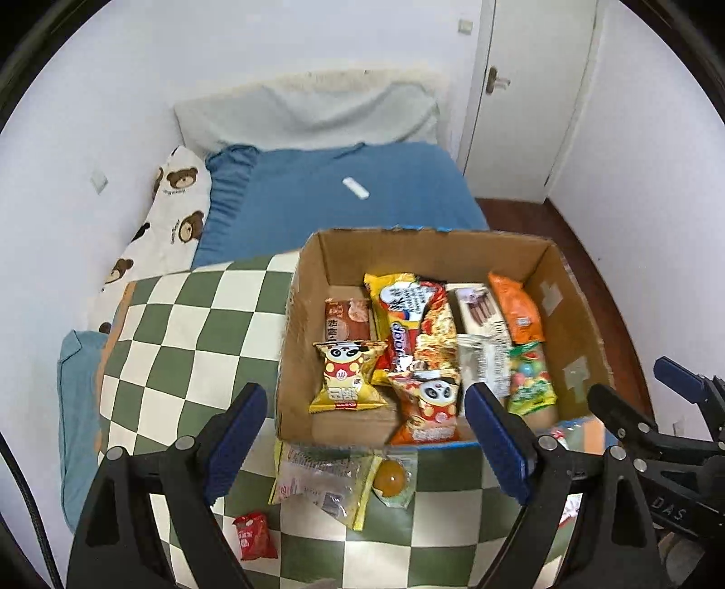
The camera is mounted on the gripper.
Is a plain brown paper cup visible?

no

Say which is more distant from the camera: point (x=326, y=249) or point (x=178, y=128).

point (x=178, y=128)

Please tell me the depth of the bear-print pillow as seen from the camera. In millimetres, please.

approx. 944 mm

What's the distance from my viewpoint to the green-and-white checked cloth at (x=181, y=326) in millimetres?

approx. 369 mm

